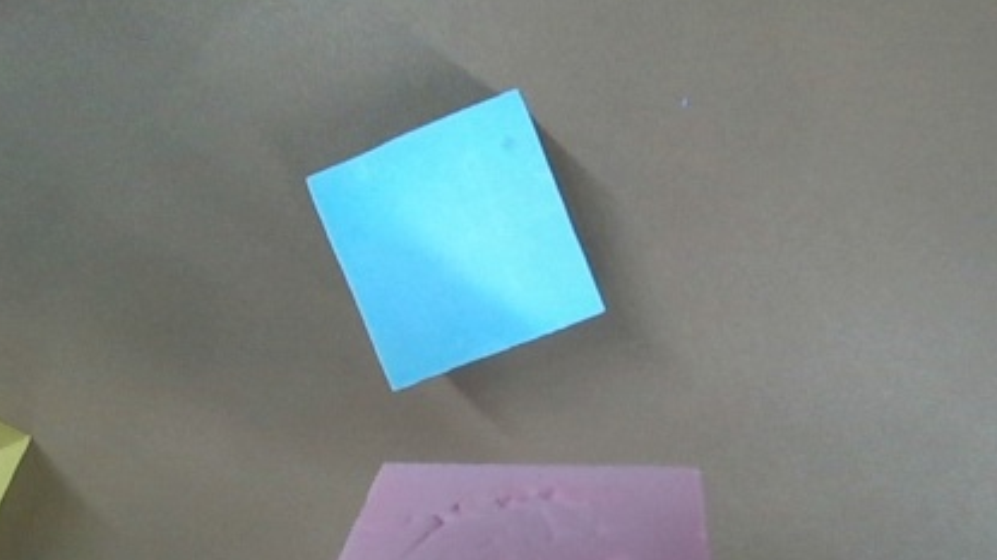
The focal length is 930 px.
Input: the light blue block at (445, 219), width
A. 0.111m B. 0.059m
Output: B
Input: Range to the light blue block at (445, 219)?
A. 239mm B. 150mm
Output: A
